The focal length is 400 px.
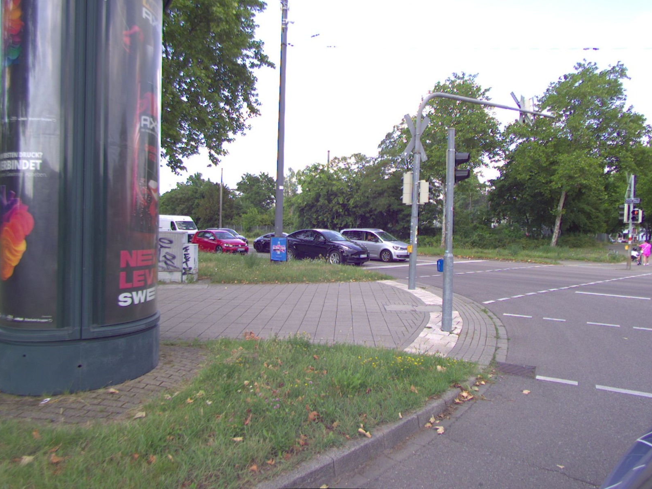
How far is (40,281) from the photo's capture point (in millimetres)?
3625

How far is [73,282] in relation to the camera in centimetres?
366

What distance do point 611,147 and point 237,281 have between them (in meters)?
30.9

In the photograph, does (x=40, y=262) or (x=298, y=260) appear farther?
(x=298, y=260)

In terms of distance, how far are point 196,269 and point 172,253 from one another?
85 centimetres

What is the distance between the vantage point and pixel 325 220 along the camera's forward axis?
143 feet

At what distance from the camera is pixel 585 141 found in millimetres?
33291

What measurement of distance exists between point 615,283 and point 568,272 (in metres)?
3.31

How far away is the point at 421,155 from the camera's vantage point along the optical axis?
36.8 feet

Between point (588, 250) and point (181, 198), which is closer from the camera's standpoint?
point (588, 250)

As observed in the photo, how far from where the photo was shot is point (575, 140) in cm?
3280

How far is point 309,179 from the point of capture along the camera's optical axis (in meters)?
41.7

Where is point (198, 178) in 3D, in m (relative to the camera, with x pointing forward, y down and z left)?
(77.26, -12.11, 24.43)

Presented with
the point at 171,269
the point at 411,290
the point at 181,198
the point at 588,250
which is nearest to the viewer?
the point at 411,290

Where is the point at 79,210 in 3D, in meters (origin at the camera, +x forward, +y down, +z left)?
(3.64, -0.29, 2.22)

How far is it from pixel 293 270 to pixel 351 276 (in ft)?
6.14

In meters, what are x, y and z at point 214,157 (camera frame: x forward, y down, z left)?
(22.56, -4.66, 6.24)

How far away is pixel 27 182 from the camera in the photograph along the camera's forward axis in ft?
11.9

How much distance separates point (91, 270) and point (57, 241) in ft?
1.23

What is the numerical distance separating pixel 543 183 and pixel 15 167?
35397 millimetres

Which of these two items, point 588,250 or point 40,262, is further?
point 588,250

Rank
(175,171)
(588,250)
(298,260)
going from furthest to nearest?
(588,250) > (298,260) > (175,171)

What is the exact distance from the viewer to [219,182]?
7127cm
